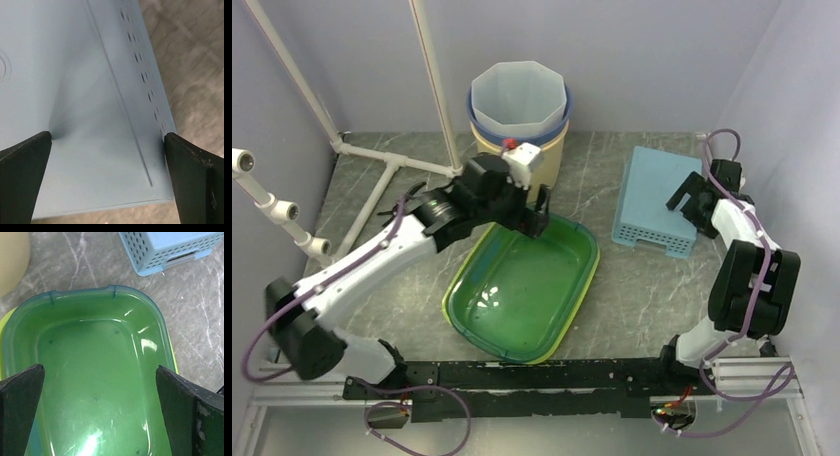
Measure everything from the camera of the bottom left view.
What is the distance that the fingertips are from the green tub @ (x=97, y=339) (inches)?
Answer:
Distance is 9.8 inches.
